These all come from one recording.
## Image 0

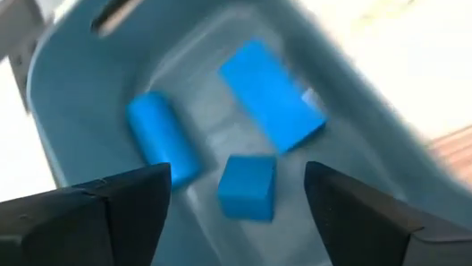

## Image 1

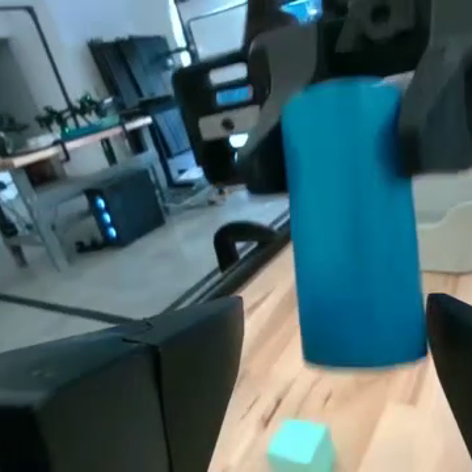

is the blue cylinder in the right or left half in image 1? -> Right
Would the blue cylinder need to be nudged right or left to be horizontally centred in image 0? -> Right
